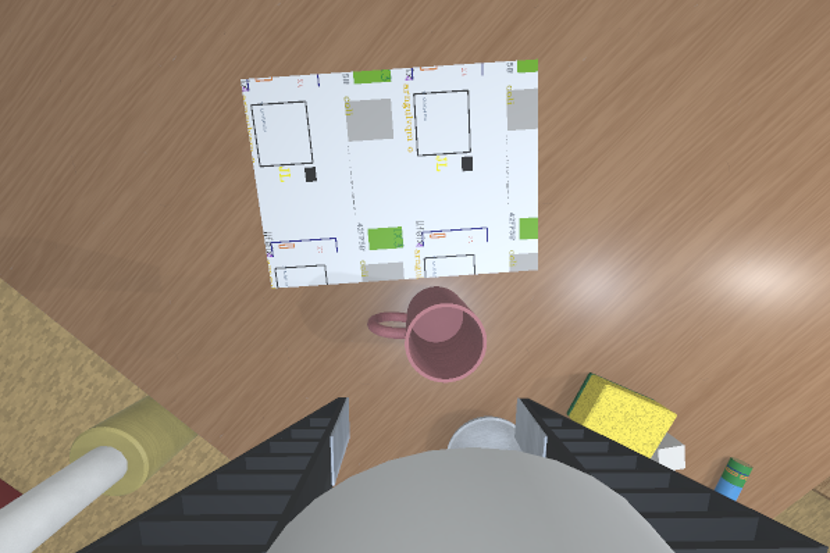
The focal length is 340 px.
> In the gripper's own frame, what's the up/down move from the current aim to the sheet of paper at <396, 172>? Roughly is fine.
15 cm up.
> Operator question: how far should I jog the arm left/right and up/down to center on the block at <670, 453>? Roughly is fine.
29 cm right, then 16 cm down.
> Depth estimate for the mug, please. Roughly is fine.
39 cm.
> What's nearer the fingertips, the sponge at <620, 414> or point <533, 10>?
The sponge at <620, 414>.
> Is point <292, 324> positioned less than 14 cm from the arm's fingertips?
No.
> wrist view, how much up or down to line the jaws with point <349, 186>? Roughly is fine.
13 cm up.
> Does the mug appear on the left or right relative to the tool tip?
Right.
